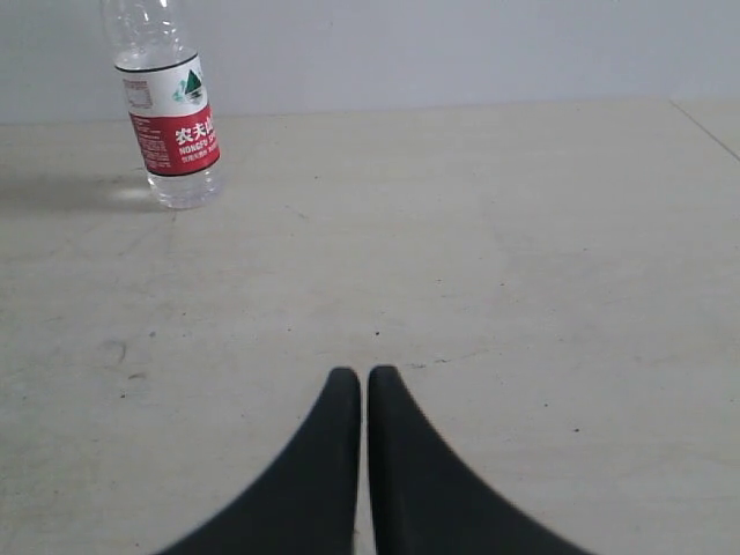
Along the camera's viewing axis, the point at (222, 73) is 25.2 inches out.
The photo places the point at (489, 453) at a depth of 11.7 inches.
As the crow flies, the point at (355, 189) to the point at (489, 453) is 11.5 inches.
